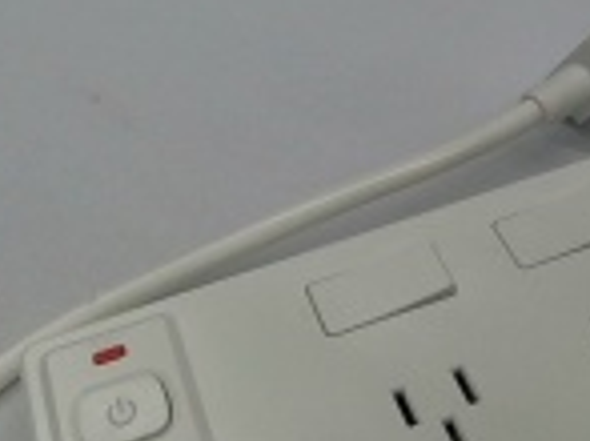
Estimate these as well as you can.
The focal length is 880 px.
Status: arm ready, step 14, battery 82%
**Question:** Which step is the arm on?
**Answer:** Step 14

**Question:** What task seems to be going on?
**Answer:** Unclear; perhaps pressing a switch or plugging something in

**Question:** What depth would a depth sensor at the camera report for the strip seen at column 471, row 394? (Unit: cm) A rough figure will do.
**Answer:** 17

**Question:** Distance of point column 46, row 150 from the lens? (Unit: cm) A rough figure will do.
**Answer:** 25

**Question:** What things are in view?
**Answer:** A power strip and a white cable

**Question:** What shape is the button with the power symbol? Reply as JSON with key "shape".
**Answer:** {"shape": "rounded rectangle"}

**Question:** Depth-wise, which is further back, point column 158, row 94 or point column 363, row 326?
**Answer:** point column 158, row 94

